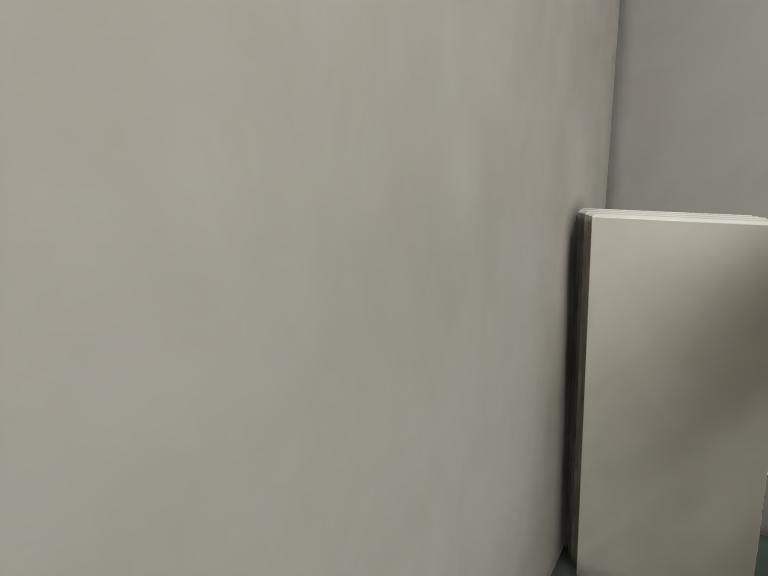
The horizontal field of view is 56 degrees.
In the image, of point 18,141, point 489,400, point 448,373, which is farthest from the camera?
point 489,400

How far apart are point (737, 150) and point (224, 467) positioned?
1.66 metres

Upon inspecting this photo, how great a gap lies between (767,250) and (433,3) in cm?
88.7

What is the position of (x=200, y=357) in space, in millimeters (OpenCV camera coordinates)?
(-116, 44, 459)

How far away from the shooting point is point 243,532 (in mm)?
520

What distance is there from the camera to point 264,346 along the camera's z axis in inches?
20.58

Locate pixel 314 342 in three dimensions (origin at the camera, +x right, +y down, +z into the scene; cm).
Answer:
(-5.6, 4.4, 58.8)

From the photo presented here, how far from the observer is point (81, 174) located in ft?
1.19

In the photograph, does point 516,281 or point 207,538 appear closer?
point 207,538

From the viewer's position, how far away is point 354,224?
632 mm

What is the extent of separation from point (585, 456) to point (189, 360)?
1308 millimetres

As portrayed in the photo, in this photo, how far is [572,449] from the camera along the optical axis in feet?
5.53

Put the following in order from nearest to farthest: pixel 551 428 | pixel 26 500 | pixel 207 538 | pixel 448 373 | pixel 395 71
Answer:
pixel 26 500 → pixel 207 538 → pixel 395 71 → pixel 448 373 → pixel 551 428

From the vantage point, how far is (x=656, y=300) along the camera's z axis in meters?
1.42

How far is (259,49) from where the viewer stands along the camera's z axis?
485 mm

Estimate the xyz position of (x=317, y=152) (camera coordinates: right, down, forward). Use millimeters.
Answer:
(-52, -106, 565)

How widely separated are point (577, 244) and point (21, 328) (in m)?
1.37

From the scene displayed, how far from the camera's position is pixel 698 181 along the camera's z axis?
1.81 meters

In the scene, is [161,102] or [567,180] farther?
[567,180]

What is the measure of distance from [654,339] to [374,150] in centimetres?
99.0

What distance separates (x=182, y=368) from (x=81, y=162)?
0.14 m

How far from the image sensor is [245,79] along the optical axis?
0.47m

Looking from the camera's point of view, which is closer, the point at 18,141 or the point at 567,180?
the point at 18,141
